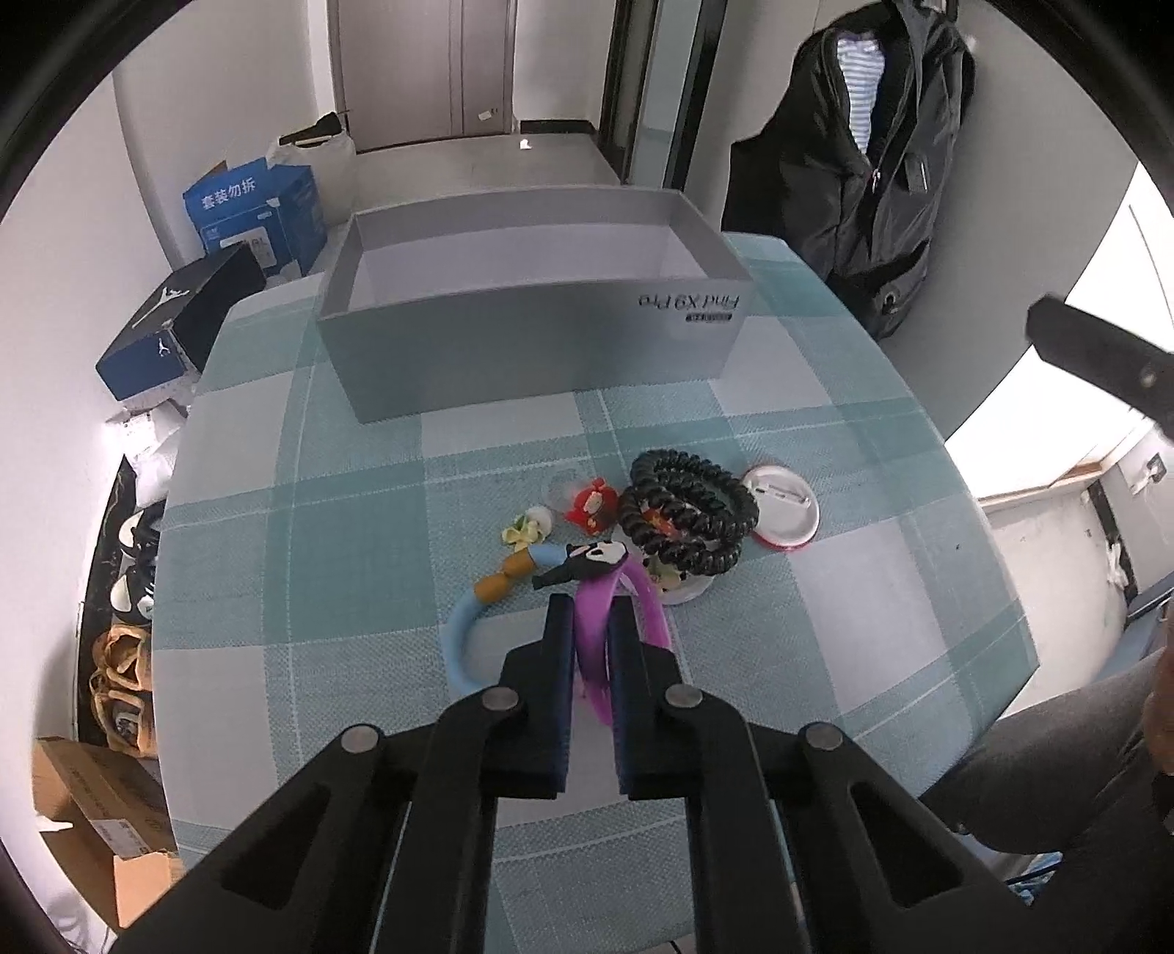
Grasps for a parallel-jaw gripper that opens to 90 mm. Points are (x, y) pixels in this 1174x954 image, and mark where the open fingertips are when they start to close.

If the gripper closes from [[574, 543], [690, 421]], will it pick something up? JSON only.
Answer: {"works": false, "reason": "slips"}

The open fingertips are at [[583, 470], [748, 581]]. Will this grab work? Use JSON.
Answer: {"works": true}

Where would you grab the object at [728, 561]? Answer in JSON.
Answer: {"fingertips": [[608, 454], [746, 591]]}

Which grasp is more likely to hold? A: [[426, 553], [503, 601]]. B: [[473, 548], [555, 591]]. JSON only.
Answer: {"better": "B", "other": "slips"}

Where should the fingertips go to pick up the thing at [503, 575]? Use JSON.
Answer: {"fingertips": [[473, 535], [563, 583]]}

